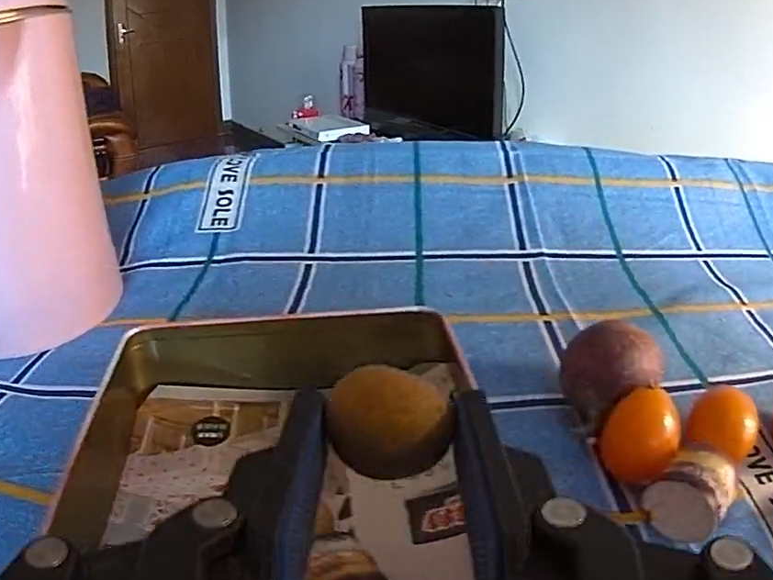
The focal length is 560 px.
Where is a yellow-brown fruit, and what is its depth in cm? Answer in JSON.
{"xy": [392, 432], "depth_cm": 10.8}
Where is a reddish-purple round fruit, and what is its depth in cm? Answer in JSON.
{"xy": [611, 363], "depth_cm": 22.8}
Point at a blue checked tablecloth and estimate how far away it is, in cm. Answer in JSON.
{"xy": [498, 226], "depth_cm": 42.2}
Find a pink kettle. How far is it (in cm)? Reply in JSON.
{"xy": [5, 181], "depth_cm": 26.4}
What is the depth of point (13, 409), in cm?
24.2
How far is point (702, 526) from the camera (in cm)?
16.7
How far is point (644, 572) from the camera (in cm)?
6.3
